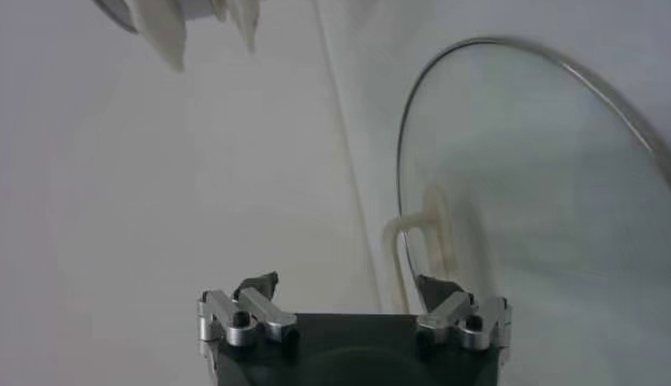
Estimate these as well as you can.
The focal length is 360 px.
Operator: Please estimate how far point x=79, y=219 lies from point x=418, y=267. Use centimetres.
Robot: roughly 51.2 centimeters
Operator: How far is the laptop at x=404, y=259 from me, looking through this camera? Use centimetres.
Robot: not in view
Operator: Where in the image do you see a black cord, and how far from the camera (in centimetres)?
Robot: no black cord visible
